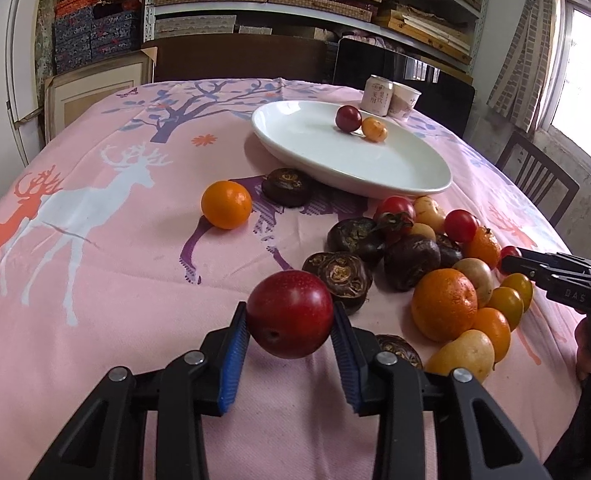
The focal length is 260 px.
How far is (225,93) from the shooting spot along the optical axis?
1.592ft

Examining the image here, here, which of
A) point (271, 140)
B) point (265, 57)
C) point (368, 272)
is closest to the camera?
point (368, 272)

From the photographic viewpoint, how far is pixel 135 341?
0.112 meters

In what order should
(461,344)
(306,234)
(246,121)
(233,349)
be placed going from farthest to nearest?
(246,121)
(306,234)
(461,344)
(233,349)

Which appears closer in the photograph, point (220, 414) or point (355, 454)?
point (220, 414)

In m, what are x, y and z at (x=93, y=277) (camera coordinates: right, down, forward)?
(-0.133, 0.024, 0.132)

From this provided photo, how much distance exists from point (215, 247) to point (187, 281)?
3.5 centimetres

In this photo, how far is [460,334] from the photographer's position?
0.125 m

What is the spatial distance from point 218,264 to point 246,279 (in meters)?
0.023

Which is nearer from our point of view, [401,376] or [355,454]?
[401,376]

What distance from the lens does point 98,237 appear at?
157 millimetres

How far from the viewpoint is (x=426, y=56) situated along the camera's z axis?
1132 mm

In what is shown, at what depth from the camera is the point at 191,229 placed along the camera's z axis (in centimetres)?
18.5

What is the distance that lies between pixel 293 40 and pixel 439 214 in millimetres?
1221

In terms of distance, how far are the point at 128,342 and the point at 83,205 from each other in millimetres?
150

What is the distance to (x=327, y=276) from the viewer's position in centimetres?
14.8

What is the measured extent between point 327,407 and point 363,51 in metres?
1.373

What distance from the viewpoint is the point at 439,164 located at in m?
0.299

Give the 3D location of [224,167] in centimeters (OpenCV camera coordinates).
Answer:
(-7.3, -7.5, 25.3)

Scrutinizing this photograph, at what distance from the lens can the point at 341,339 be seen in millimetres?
90

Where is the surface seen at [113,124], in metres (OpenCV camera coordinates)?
(-0.296, -0.193, 0.314)

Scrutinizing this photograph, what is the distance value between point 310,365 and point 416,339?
2.89 inches

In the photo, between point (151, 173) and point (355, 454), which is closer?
point (355, 454)
